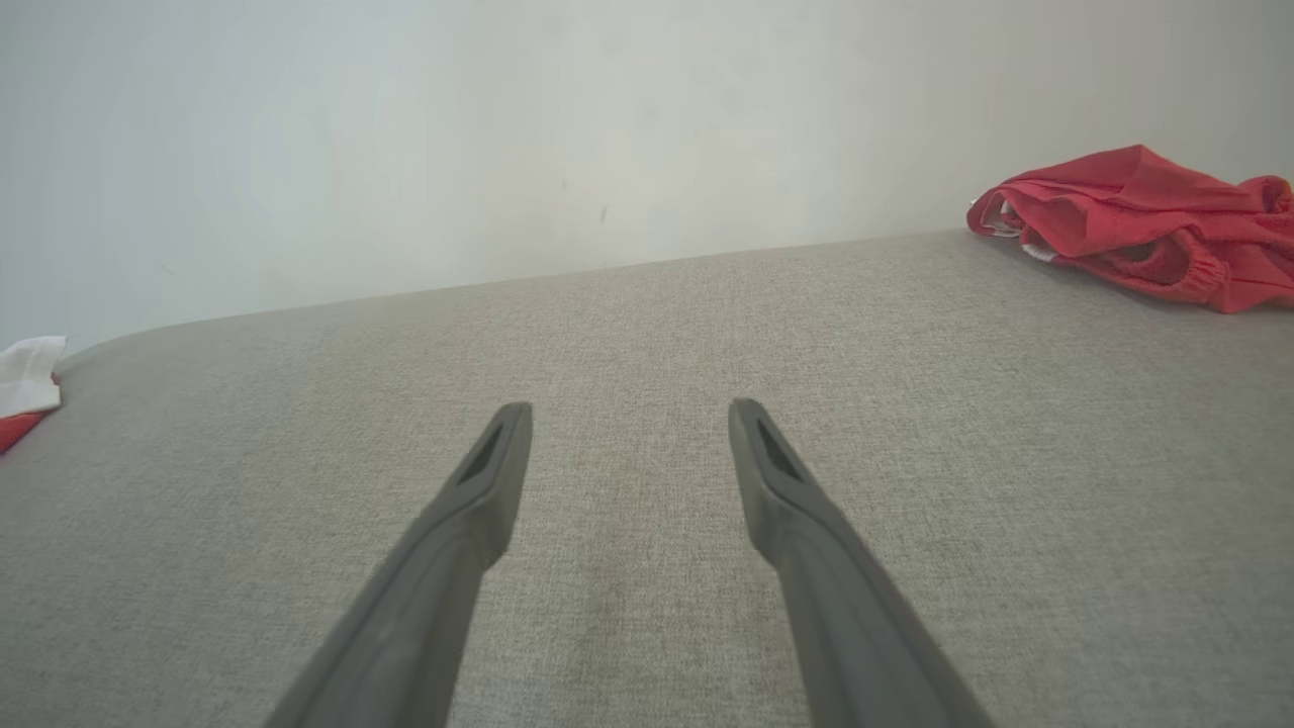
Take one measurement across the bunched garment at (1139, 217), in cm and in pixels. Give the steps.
True span ≈ 6.3 cm
Edges: (1124, 286), (1154, 153)
Span in pixels = √((1154 − 1124)² + (286 − 153)²) = 136 px
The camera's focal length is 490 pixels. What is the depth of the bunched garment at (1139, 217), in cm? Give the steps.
Depth = focal length × true span / span in pixels = 490 × 6.3 / 136 = 22.7 cm
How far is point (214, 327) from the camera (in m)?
0.425
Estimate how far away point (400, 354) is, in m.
0.305
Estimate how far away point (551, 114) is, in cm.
46.6
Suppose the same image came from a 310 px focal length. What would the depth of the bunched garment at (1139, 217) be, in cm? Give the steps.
Depth = focal length × true span / span in pixels = 310 × 6.3 / 136 = 14.4 cm
